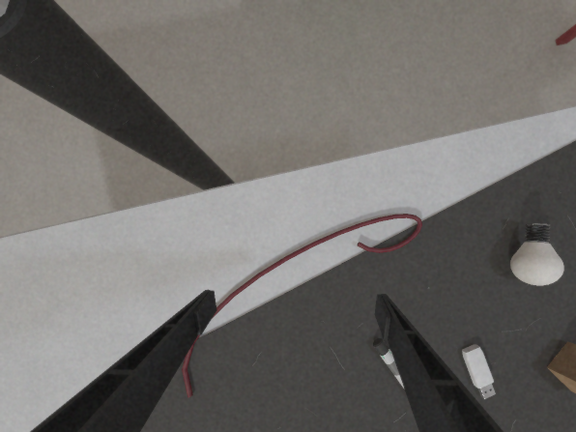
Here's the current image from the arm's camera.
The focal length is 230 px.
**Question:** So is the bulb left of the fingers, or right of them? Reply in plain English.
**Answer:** Horizontally, the bulb is offset from the gripper to the right.

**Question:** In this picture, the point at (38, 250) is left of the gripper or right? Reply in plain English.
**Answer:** Relative to my fingers, the point at (38, 250) is on my left.

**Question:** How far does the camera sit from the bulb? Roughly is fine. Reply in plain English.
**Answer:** The bulb has a depth from the camera of 20 centimeters.

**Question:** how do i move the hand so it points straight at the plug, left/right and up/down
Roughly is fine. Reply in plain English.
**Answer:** In the wrist camera view, aligning the jaws with the plug takes a move of 16 centimeters right and 12 centimeters down.

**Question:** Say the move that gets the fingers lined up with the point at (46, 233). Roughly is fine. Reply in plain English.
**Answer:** The horizontal and vertical correction to target the point at (46, 233) is 23 centimeters left and 1 centimeter up.

